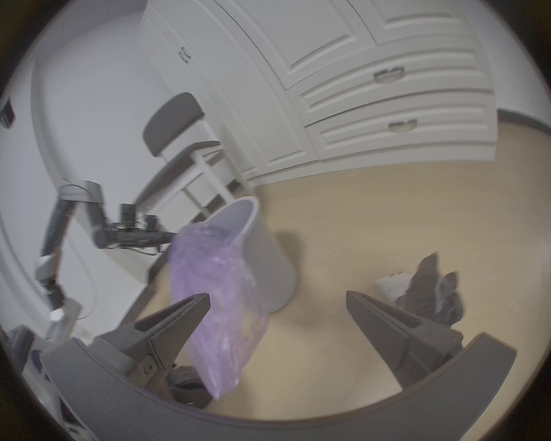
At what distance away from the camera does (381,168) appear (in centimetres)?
52.8

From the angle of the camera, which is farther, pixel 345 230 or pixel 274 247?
pixel 345 230

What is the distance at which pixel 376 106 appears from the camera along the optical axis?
38.1 cm

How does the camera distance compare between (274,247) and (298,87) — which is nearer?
(274,247)

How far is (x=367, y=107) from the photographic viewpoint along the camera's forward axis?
401 mm

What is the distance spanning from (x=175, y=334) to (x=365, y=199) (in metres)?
0.56

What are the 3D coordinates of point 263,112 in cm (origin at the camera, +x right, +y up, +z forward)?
(-6.2, 54.9, 64.9)

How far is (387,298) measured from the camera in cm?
23.2

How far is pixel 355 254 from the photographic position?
0.35 metres

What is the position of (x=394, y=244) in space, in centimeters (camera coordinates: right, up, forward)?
(29.2, -5.7, 30.4)

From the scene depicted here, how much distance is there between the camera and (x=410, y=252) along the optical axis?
265 millimetres

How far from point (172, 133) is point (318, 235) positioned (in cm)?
87.0

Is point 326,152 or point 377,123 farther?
point 326,152

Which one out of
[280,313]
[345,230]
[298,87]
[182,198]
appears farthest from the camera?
[182,198]

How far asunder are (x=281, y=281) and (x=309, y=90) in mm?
675

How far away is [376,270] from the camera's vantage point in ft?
0.95

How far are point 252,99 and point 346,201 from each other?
0.66 metres

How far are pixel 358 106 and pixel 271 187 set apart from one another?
69.8 centimetres

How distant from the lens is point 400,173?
17.69 inches

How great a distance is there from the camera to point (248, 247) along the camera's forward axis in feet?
0.78

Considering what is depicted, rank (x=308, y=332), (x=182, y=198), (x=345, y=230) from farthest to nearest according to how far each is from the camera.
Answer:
(x=182, y=198)
(x=345, y=230)
(x=308, y=332)

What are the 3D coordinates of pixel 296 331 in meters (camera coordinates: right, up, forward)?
(0.048, -0.246, 0.284)

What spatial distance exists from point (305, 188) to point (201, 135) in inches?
37.52
